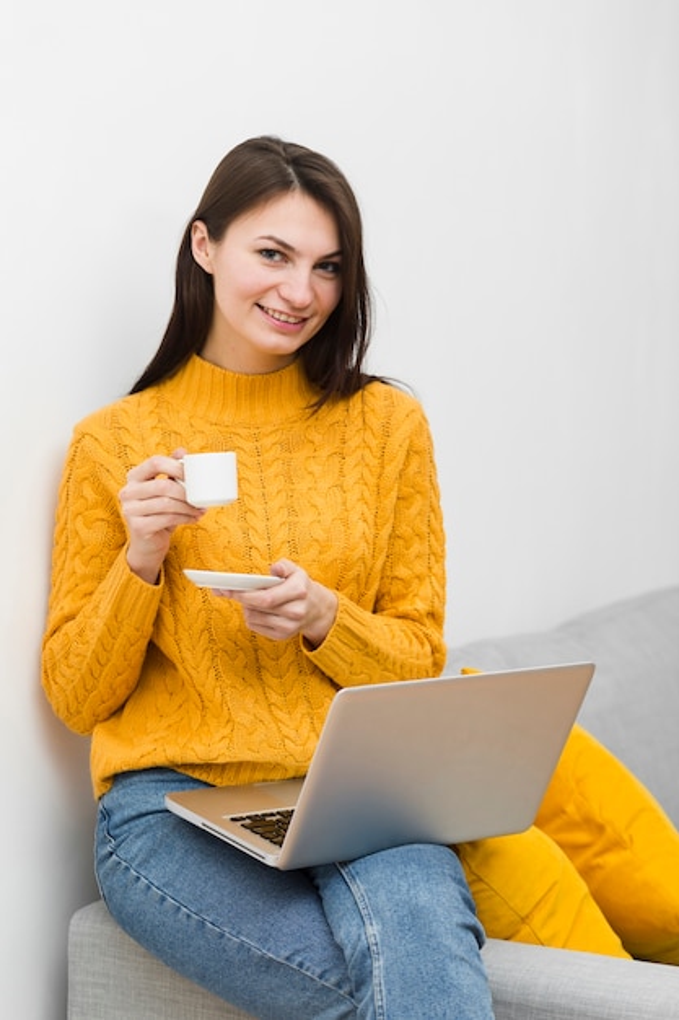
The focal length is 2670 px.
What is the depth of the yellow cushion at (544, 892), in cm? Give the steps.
Edge pixels: (458, 848), (628, 957)
Real size ~ 23.1 cm
Apparent size = sqrt((628 - 458)**2 + (957 - 848)**2) = 202 px
Depth = focal length * real size / apparent size = 2670 * 23.1 / 202 = 305.3 cm
